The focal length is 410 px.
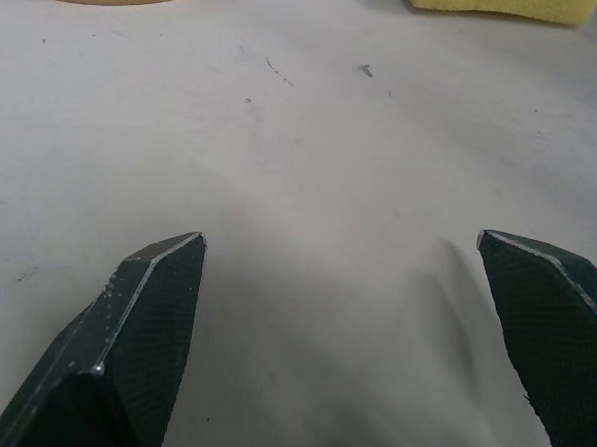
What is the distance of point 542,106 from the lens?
163 mm

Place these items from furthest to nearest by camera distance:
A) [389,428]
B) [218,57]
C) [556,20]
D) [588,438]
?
[556,20] → [218,57] → [389,428] → [588,438]

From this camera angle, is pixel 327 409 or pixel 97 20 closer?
pixel 327 409

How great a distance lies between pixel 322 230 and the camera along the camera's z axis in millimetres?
116

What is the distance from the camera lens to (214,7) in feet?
0.642

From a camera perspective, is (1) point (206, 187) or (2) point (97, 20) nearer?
(1) point (206, 187)

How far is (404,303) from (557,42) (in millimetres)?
179

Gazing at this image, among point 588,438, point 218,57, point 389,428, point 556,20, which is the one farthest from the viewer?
point 556,20

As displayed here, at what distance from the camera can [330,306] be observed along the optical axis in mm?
103

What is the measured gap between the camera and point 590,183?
0.136m

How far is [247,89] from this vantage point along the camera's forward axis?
156 millimetres

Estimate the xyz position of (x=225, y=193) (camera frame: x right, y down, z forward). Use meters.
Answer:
(-0.022, -0.009, 0.123)

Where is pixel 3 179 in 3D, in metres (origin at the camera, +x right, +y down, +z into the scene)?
(-0.087, -0.013, 0.120)

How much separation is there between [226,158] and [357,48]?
0.090 meters

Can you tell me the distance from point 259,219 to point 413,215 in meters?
0.046

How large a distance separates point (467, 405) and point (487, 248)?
0.036m

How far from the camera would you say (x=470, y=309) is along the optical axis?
10.4cm

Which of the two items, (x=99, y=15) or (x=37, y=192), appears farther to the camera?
(x=99, y=15)

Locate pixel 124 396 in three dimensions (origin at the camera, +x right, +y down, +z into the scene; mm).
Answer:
(-26, 26, 61)

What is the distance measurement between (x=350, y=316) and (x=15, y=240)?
0.091 m

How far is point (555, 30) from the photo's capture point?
0.680ft

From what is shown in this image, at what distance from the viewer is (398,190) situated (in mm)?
127
